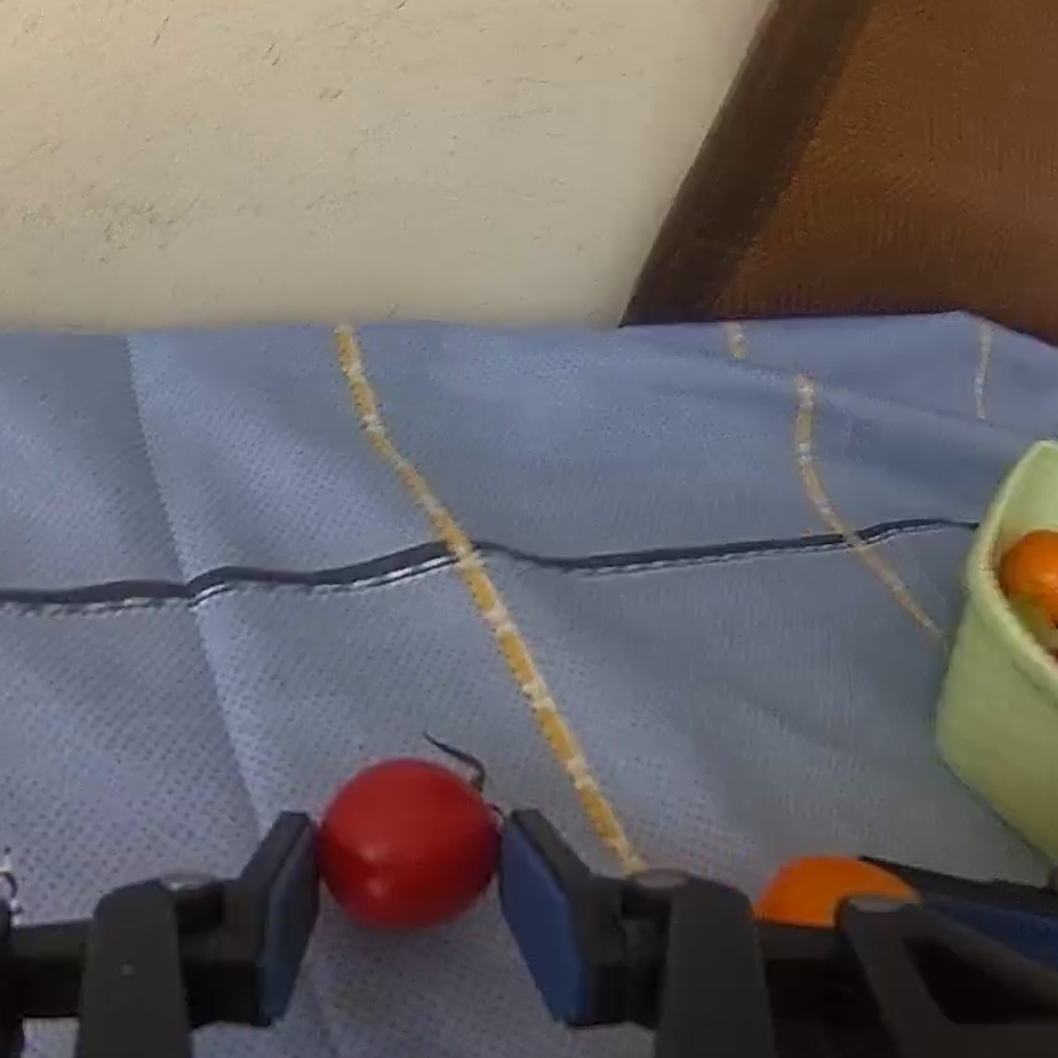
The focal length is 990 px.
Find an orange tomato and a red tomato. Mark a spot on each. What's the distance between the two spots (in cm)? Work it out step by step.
Orange tomato: at (1048, 565), depth: about 28.7 cm
Red tomato: at (410, 840), depth: about 13.9 cm
Offset in the image plane: about 21.9 cm
Depth offset = 28.7 - 13.9 = 14.8 cm
Straight-line distance = sqrt(offset in the image plane^2 + depth offset^2) = sqrt(21.9^2 + 14.8^2) = 26.4 cm
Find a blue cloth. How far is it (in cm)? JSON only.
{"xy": [138, 589], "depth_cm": 20.7}
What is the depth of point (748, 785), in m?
0.209
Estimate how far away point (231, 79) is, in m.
0.248
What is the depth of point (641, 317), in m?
0.351
